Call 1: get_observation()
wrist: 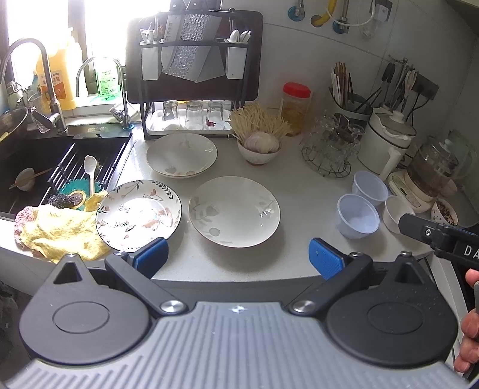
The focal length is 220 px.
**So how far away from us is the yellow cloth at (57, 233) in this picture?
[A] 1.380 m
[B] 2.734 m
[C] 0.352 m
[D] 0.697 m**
C

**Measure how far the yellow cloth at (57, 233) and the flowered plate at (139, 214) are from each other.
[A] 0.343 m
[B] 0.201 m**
B

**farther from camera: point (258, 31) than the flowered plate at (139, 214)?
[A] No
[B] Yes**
B

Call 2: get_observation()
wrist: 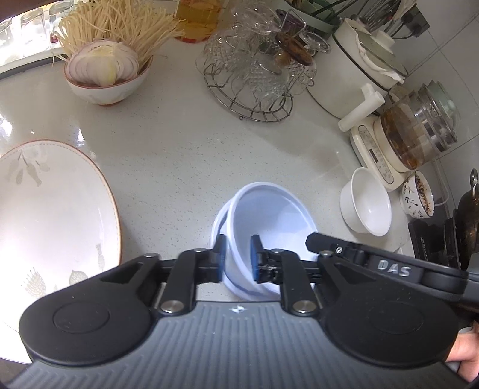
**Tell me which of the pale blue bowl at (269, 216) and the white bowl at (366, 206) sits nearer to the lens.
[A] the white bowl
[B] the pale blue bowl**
B

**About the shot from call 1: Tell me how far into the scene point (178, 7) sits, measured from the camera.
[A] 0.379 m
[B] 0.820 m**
A

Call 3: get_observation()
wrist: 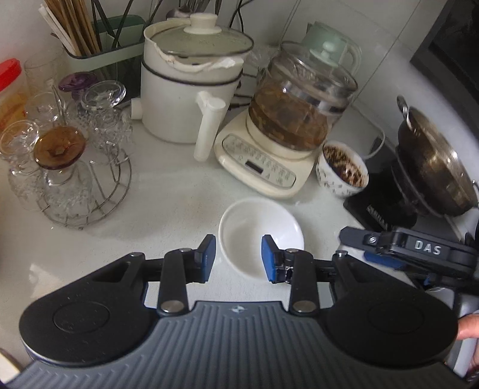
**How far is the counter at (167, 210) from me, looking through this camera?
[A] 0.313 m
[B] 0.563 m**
A

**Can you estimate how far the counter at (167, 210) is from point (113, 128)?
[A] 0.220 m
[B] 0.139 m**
B

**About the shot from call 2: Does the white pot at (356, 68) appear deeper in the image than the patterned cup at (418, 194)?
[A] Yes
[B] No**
B

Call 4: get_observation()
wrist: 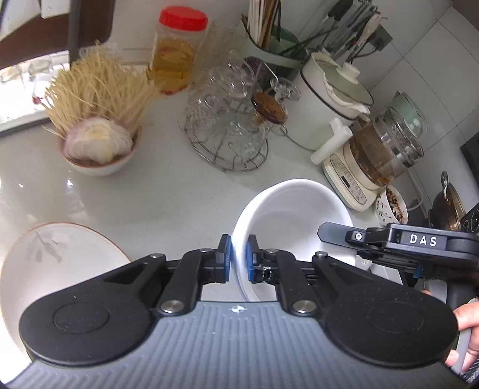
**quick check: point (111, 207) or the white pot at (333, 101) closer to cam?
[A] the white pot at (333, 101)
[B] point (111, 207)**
B

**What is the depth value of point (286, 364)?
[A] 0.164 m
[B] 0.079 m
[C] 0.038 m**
C

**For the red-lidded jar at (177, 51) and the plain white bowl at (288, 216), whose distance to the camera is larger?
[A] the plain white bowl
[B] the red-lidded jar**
B

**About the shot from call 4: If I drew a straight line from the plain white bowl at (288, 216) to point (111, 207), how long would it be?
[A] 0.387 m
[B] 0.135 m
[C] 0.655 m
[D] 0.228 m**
D

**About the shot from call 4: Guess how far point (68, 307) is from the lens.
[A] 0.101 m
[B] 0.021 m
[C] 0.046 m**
C

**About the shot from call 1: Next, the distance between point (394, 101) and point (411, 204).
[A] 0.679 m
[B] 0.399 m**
B

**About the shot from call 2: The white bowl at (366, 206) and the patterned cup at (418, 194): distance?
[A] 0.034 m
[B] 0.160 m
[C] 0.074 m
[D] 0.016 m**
B

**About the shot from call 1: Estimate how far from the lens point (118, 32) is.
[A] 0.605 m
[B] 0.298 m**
A

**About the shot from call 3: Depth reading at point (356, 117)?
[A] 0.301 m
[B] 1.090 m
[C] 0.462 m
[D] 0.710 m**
D

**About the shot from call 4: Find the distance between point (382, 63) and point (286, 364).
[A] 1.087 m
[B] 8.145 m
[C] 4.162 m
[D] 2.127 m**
A

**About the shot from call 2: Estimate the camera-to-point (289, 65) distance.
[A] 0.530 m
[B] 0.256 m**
B

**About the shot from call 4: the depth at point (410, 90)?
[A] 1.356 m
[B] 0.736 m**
B

